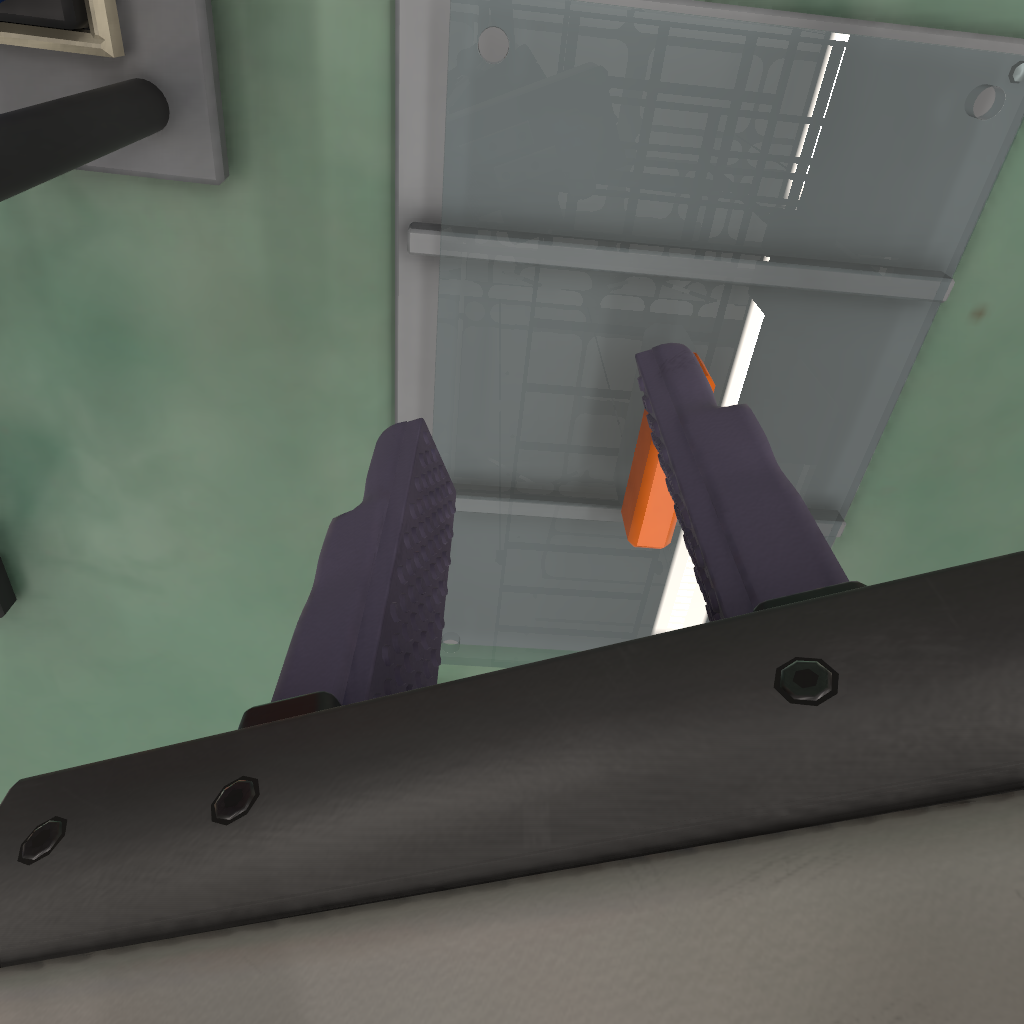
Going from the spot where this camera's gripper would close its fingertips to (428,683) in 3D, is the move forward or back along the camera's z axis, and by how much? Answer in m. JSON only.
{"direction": "back", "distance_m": 0.039}

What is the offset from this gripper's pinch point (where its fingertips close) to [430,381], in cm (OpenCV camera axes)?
(-3.6, -3.0, 12.0)

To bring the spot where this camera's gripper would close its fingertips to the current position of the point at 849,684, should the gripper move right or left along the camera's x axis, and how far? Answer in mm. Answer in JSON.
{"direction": "right", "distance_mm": 20}

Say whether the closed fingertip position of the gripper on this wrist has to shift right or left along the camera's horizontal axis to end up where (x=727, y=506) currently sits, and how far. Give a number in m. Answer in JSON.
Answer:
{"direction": "right", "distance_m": 0.022}

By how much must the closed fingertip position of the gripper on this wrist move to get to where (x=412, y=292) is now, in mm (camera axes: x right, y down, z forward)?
(-40, -57, 100)

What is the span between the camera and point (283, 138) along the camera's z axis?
0.228m

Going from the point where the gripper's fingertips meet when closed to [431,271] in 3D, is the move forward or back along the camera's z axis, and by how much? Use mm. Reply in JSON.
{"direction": "forward", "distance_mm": 96}

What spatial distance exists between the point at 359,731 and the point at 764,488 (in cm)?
6.0

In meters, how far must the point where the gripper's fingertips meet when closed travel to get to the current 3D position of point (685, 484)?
0.053

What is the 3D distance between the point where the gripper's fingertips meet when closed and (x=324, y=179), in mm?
139

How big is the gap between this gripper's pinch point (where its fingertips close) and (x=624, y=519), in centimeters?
13.3

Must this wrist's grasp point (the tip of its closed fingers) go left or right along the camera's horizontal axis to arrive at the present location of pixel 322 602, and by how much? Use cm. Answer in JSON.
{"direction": "left", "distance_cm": 3.4}

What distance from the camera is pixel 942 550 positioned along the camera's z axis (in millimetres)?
329

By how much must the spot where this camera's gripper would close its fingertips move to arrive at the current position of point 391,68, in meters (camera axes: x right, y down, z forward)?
(-0.041, -0.114, 0.066)

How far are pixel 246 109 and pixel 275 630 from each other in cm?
22.3

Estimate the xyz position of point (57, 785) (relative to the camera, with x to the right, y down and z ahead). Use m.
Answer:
(-0.047, 0.028, 0.076)

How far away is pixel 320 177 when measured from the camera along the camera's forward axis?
235 millimetres

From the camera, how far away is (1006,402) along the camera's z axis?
286mm

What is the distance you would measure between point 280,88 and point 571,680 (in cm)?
22.3

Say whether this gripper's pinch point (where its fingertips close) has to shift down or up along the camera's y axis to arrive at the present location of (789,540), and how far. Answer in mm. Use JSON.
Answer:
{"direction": "down", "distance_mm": 21}
